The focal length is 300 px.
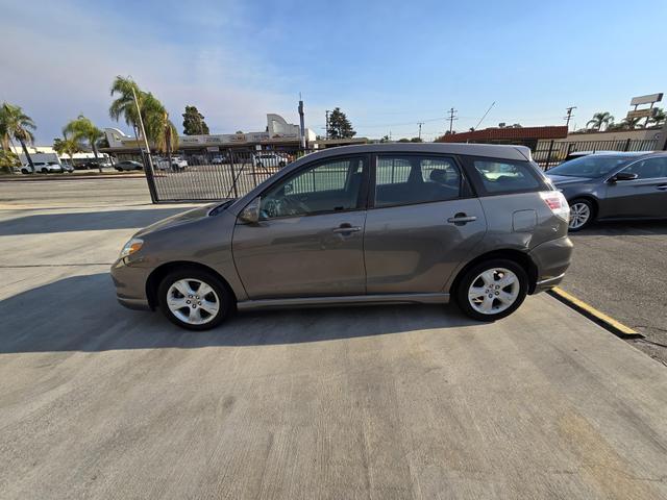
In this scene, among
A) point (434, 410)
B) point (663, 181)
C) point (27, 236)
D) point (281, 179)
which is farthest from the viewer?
point (27, 236)

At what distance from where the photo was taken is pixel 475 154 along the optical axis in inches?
114

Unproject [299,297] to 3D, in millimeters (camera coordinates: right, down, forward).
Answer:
(-328, 460, 2934)

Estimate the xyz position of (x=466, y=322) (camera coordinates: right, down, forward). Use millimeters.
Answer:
(1330, 725, 3027)

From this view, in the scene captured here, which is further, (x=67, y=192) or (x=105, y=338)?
(x=67, y=192)

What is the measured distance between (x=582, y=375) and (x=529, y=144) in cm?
3693

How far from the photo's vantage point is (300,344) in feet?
9.11

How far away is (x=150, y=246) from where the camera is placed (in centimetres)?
282

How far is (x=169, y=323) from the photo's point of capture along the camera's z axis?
3215 millimetres

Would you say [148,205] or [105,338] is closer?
[105,338]

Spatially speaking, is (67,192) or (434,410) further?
(67,192)

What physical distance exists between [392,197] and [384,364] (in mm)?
1456

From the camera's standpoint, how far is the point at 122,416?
208 cm

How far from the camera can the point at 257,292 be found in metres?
2.91

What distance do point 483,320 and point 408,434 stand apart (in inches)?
63.5

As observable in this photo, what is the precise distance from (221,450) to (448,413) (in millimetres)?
1454

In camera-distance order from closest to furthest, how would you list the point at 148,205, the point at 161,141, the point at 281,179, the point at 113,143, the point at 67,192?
the point at 281,179 → the point at 148,205 → the point at 67,192 → the point at 161,141 → the point at 113,143

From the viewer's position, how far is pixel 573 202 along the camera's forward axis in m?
5.89

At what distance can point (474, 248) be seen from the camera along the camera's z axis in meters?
2.79

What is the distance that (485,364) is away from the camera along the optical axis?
245 centimetres

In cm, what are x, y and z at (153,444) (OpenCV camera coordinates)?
(-111, 120, 187)

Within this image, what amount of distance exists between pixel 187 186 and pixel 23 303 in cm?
807

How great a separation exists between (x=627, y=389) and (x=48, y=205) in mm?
16207
